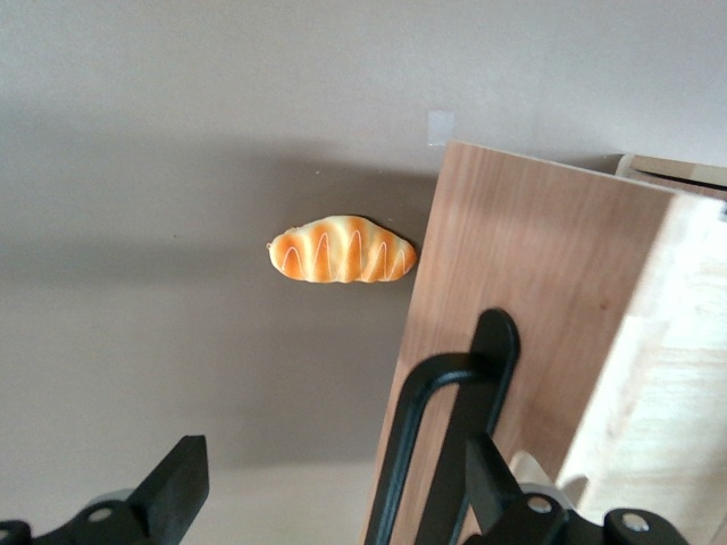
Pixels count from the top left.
<question>Looking at this photo, what's the depth of point x=280, y=42 (cm)?</question>
<answer>Around 34.8 centimetres</answer>
<question>For this image, determine the depth of point x=565, y=124. Give it in cm.</question>
<answer>Around 42.5 centimetres</answer>
<question>i need the depth for the striped orange bread-shaped toy located at x=343, y=250
Give it in cm.</question>
<answer>Around 38.4 centimetres</answer>
<question>Estimate how far from the lens point x=191, y=379 is. Give it in cm.</question>
<answer>Around 43.7 centimetres</answer>
<question>If you measured from the camera, would point x=14, y=348 or point x=462, y=487 be closer?</question>
<answer>Point x=462, y=487</answer>
<question>Give me the depth of point x=673, y=250. Give it in cm.</question>
<answer>Around 11.2 centimetres</answer>
<question>Estimate depth: point x=159, y=100. Give it in cm.</question>
<answer>Around 34.5 centimetres</answer>
